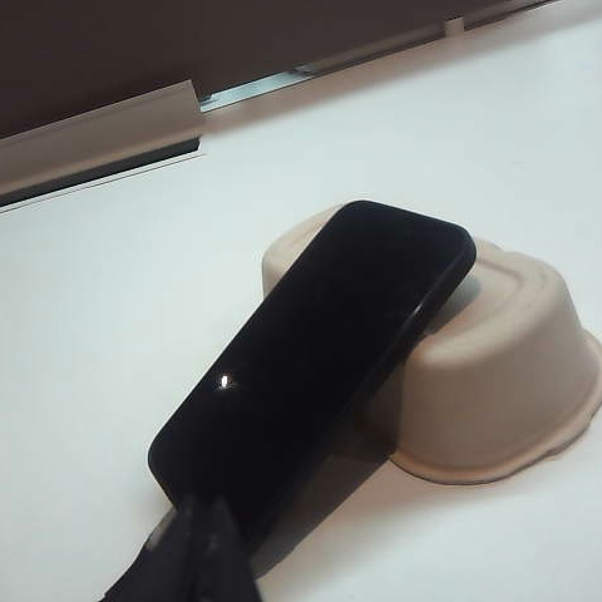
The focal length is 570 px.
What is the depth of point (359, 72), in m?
0.703
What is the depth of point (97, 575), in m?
0.244
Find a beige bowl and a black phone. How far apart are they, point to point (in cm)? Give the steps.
Beige bowl: at (506, 381), depth ≈ 21.8 cm
Black phone: at (346, 314), depth ≈ 23.7 cm
Offset across the image ≈ 6.3 cm
Depth offset = 23.7 - 21.8 = 1.9 cm
Straight-line distance = √(offset across the image² + depth offset²) = √(6.3² + 1.9²) = 6.6 cm
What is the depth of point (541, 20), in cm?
65.7
